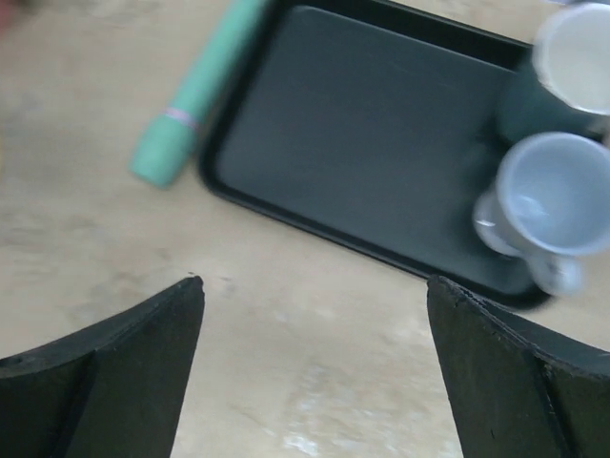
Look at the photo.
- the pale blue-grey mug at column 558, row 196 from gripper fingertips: 27.4 cm
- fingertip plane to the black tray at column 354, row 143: 25.5 cm
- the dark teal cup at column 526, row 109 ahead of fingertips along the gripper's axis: 20.3 cm
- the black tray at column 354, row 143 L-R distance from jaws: right by 3.8 cm
